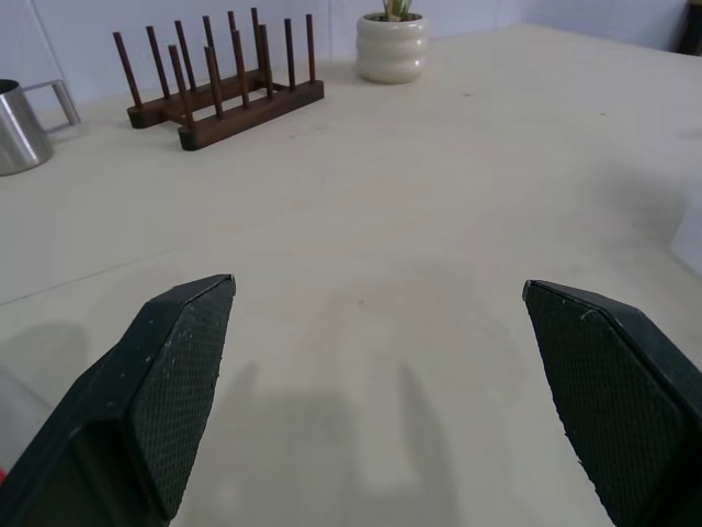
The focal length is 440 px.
Checking point x=459, y=493 against point x=410, y=33, the one with less depth is point x=459, y=493.
Straight-line distance, point x=459, y=493 to point x=126, y=335: 15.5 centimeters.
Point x=421, y=41 sits deeper in the scene than point x=450, y=415, by 36.8 centimeters.
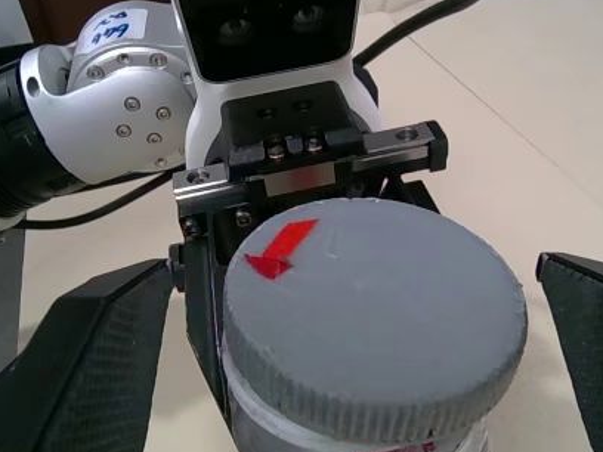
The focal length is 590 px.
Checking point x=407, y=290 against point x=84, y=333, the one with less depth is point x=84, y=333.
Straight-line distance, point x=247, y=318 to point x=206, y=265: 5.9 centimeters.
Point x=206, y=265 sits deeper in the scene than point x=294, y=439, by 6.2 centimeters.
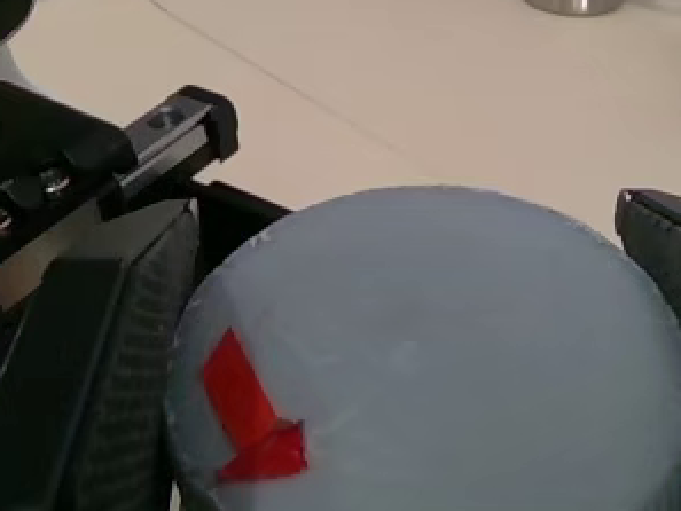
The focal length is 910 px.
Checking point x=455, y=264 against point x=317, y=104, the one with less depth is point x=455, y=264.
Straight-line distance, point x=315, y=129 to point x=278, y=65: 8.6 centimeters.
Point x=278, y=65 sits deeper in the scene than point x=459, y=388, by 49.6 centimeters.
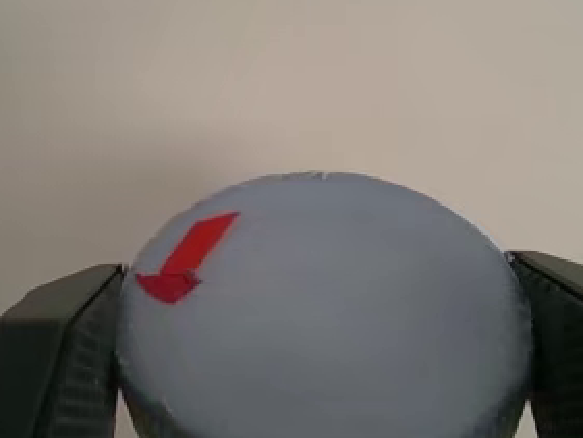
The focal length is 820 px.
Straight-line distance, point x=32, y=343 to point x=196, y=302: 2.3 centimeters.
